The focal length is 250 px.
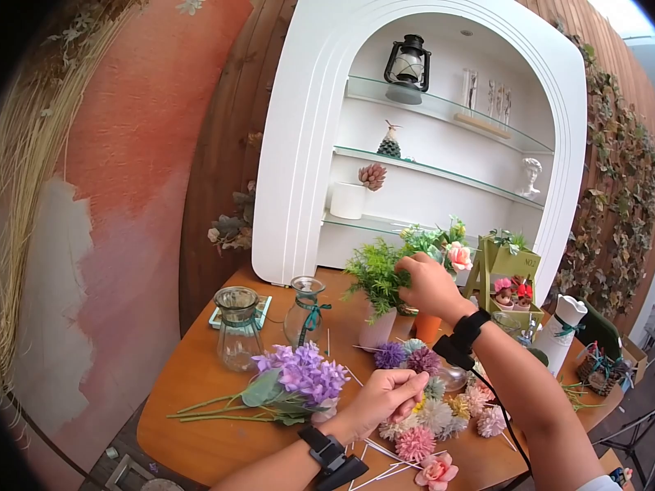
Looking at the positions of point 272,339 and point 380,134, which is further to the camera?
point 380,134

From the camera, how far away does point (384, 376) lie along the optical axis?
0.902 ft

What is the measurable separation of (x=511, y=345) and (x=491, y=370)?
0.044m

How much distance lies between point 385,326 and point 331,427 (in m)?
0.285

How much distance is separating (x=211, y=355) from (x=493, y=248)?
71.6cm

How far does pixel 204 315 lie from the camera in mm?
512

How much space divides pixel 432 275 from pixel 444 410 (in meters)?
0.233

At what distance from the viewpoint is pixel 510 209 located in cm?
79.2

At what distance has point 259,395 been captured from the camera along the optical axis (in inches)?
12.31

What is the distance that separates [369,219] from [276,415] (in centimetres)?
59.8

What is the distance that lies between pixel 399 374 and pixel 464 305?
0.131m

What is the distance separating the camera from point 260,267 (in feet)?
2.358

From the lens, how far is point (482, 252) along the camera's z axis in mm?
612

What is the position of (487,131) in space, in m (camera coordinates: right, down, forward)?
(0.552, -0.410, 0.686)

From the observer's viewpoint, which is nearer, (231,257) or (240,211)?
(240,211)

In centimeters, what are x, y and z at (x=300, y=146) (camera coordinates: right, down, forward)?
(-7.1, -25.2, 60.6)

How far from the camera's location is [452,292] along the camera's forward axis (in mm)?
328

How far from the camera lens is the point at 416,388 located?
0.251 metres

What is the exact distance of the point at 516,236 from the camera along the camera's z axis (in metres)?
0.578

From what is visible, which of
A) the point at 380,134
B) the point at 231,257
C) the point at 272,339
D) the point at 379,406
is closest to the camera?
the point at 379,406

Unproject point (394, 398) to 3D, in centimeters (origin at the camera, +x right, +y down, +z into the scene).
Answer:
(7.4, 17.5, 24.2)

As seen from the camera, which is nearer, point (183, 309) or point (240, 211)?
point (240, 211)

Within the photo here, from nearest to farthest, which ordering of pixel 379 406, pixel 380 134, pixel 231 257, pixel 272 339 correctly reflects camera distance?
pixel 379 406 → pixel 272 339 → pixel 380 134 → pixel 231 257
